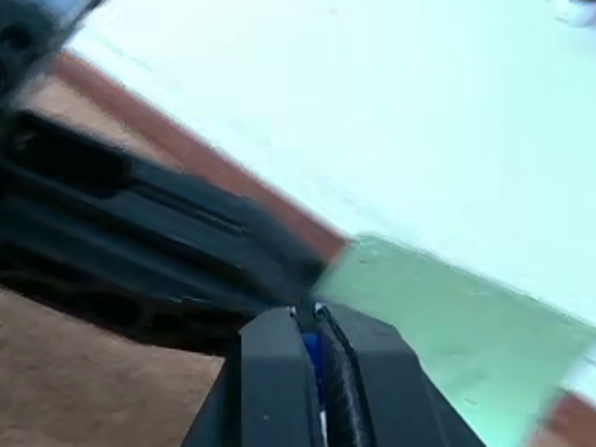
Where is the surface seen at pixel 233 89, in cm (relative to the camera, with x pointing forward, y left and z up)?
(35.8, 3.2, 6.5)

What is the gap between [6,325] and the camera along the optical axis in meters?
0.200

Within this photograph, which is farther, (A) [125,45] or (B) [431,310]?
(A) [125,45]

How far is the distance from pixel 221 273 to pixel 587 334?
2.35 inches

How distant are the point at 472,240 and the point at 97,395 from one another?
0.580 feet

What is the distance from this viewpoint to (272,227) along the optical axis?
5.20 inches

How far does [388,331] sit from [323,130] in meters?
0.269

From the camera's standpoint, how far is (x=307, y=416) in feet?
0.227

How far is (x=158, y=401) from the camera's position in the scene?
0.193 meters

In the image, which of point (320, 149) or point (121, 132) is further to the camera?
point (320, 149)

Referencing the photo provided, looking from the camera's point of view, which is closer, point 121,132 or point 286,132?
point 121,132

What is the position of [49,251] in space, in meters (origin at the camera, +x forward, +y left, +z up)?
(0.123, 0.043, -0.005)

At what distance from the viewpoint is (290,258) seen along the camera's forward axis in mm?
131

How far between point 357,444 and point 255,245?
0.214ft

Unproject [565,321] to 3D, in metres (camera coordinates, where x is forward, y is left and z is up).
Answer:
(0.118, -0.042, -0.016)

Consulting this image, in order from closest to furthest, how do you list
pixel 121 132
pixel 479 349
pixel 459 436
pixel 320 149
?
1. pixel 459 436
2. pixel 479 349
3. pixel 121 132
4. pixel 320 149

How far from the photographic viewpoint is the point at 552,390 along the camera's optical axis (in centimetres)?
11.4

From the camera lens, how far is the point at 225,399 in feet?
0.245

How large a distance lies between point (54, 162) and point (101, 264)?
0.071 feet

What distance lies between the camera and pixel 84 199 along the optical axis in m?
0.125

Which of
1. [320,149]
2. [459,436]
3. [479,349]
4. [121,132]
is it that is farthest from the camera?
[320,149]

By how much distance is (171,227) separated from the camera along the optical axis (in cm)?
12.6

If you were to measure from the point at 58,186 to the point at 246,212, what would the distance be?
0.109 ft
